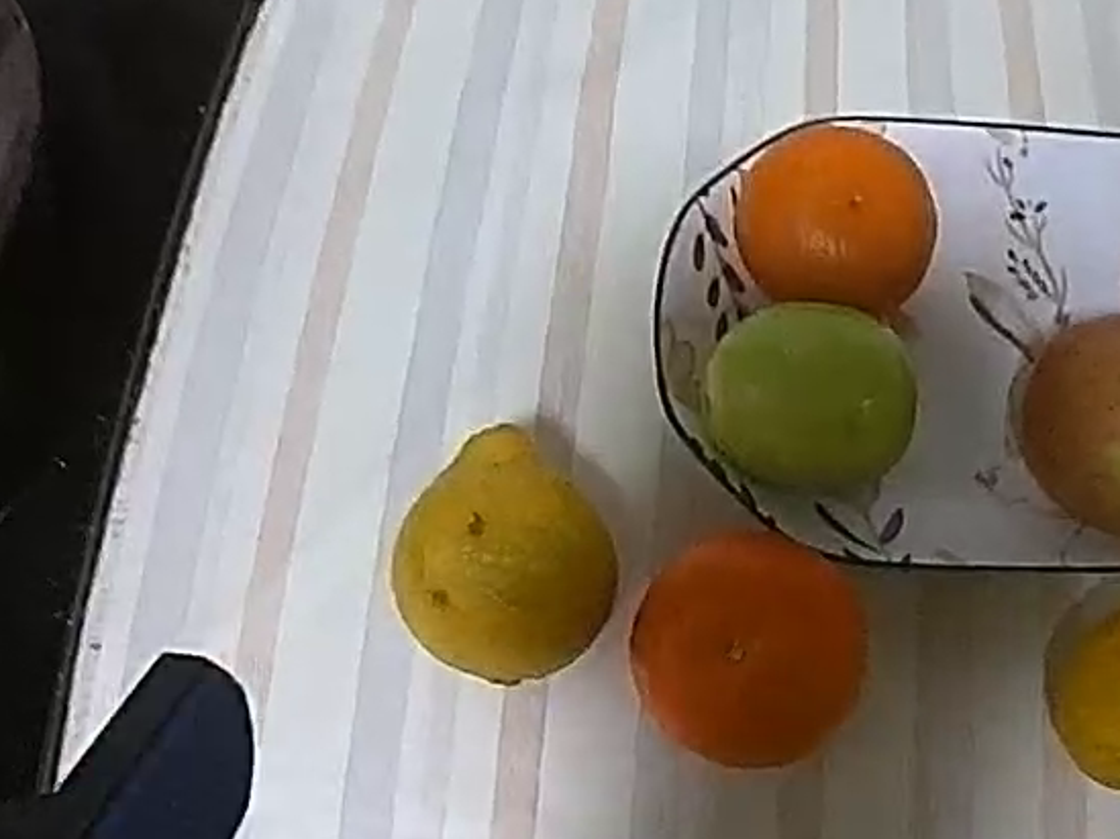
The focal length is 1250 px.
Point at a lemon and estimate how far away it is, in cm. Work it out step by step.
Position in the image: (504, 574)
Endpoints: (428, 486), (579, 655)
Size in pixels = √((579 - 428)² + (655 - 486)²) = 227 px
Real size ≈ 6.0 cm
Distance from the camera = focal length × real size / size in pixels = 1250 × 6.0 / 227 = 33.0 cm
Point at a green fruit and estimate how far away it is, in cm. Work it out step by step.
Position in the image: (810, 388)
Endpoints: (704, 398), (917, 398)
Size in pixels = 917 - 704 = 213 px
Real size ≈ 5.9 cm
Distance from the camera = focal length × real size / size in pixels = 1250 × 5.9 / 213 = 34.6 cm
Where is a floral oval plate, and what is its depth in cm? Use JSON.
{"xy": [1047, 215], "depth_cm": 42.6}
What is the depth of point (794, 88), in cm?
46.3
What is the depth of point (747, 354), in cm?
34.6
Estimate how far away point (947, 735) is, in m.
0.350
